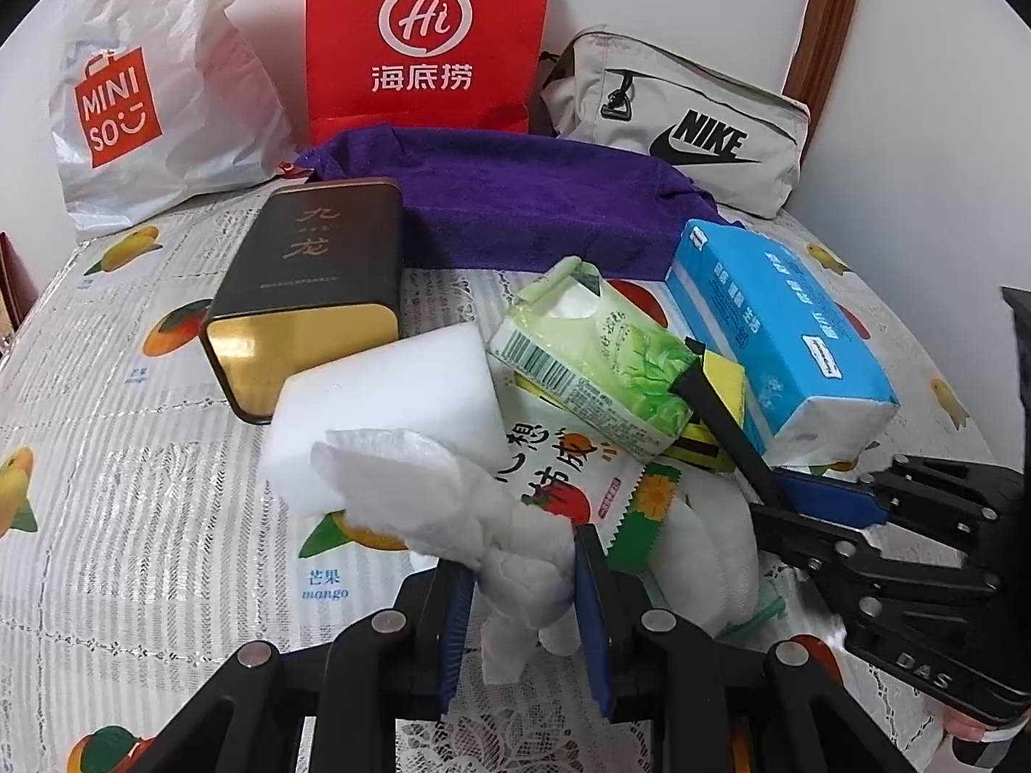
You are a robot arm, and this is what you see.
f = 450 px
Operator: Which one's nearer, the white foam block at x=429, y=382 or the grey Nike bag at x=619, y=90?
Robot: the white foam block
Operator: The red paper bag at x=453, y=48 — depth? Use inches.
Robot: 11.9 in
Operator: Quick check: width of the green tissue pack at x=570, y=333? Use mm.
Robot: 76 mm
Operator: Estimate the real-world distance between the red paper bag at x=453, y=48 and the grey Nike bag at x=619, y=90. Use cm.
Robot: 18.3 cm
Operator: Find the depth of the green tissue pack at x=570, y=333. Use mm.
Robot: 153 mm
